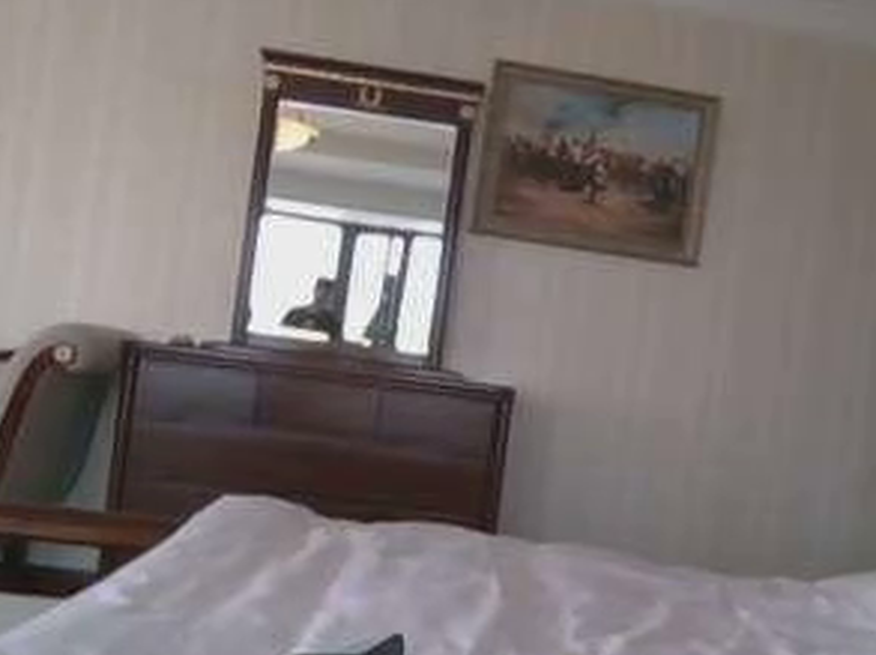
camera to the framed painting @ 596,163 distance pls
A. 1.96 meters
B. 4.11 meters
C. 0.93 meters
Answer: B
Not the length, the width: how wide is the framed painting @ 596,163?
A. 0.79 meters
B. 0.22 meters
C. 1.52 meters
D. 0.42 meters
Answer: A
